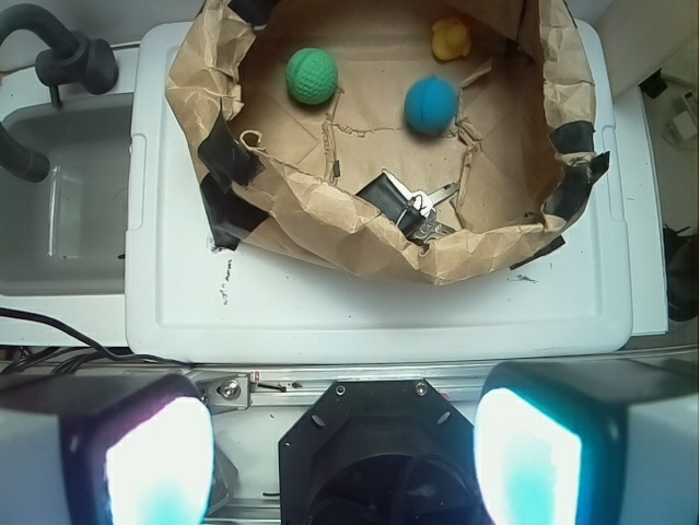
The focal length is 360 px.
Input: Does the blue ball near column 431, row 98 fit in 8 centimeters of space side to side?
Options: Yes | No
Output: Yes
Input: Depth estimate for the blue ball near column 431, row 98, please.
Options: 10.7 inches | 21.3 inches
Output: 10.7 inches
